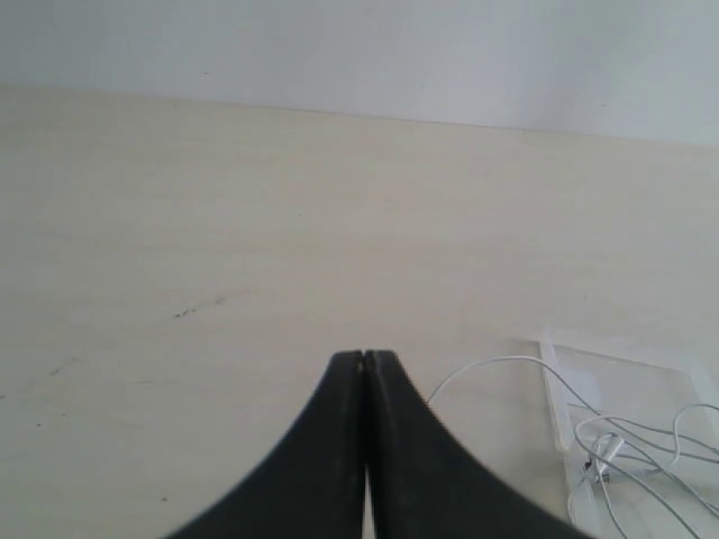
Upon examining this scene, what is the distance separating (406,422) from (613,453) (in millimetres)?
295

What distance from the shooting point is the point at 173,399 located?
311 millimetres

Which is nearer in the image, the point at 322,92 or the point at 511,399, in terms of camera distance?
the point at 511,399

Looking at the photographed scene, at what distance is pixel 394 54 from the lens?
0.64m

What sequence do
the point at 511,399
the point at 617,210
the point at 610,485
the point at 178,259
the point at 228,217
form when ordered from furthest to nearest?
the point at 617,210
the point at 228,217
the point at 178,259
the point at 511,399
the point at 610,485

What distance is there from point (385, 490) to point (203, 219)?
40.8cm

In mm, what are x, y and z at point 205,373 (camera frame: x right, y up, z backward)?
(-90, -77, -329)

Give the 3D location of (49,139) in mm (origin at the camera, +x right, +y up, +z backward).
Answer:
(-284, 96, -516)

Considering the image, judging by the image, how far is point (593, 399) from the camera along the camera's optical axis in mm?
360

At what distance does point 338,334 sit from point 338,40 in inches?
14.81

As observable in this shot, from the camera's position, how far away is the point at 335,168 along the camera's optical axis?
558 millimetres

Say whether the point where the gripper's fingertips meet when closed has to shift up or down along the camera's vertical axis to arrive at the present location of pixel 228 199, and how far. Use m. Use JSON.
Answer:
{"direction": "up", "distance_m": 0.071}

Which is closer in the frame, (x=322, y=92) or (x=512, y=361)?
(x=512, y=361)

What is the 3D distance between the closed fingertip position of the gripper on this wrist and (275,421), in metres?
0.21

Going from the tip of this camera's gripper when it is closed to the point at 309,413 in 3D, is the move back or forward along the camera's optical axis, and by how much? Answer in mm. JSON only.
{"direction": "back", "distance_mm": 30}

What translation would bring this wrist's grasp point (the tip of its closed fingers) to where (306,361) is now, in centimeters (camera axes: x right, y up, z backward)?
(-3.4, -4.2, -22.9)

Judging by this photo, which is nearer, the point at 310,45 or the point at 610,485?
the point at 610,485

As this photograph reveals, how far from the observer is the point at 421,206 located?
0.53 m

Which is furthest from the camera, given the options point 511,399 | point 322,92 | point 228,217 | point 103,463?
point 322,92

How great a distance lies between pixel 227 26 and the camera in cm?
58.8

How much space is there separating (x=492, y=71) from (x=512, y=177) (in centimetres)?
15.0

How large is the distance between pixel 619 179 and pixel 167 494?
1.898ft

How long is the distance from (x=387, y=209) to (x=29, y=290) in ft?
0.95

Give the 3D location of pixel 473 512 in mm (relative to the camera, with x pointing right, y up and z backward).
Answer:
(13, -30, -62)

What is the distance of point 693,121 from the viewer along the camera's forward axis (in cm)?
76.1

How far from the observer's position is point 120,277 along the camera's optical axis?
383 millimetres

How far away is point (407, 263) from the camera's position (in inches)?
17.63
